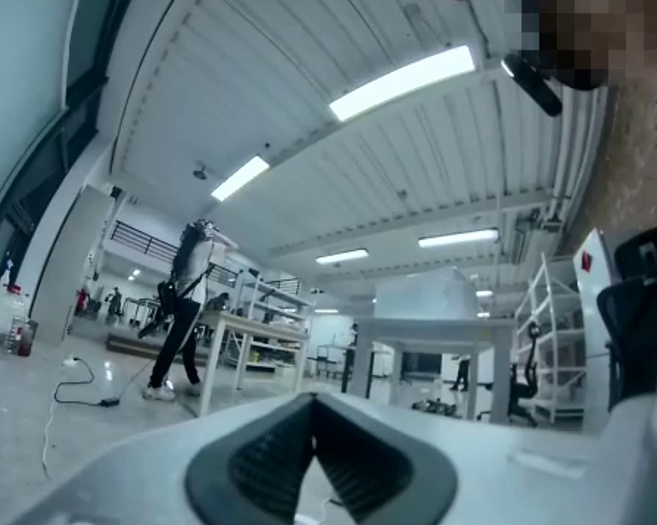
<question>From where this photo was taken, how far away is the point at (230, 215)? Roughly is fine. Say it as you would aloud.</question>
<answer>twelve feet</answer>
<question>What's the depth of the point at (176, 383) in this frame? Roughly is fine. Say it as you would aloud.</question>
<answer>five feet</answer>
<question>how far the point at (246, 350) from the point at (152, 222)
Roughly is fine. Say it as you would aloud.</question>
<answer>fourteen feet</answer>
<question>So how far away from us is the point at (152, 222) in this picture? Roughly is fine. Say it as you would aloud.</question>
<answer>fourteen feet</answer>
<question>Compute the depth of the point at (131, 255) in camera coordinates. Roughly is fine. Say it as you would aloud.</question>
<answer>thirteen feet</answer>
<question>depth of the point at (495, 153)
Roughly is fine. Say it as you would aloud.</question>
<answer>seven feet</answer>
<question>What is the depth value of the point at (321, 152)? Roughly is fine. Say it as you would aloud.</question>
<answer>eight feet</answer>
